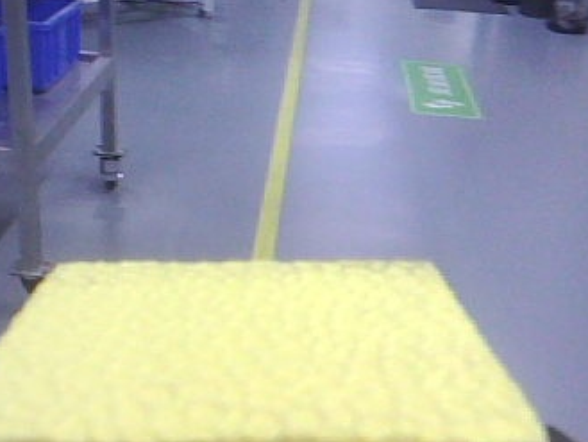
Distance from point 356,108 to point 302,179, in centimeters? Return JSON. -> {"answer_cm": 70}
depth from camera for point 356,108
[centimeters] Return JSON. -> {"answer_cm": 330}
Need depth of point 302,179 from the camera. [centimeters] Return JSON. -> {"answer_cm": 269}
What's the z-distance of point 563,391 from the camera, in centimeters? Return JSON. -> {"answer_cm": 183}
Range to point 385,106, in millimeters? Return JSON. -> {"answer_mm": 3342}
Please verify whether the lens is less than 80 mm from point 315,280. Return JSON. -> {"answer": false}
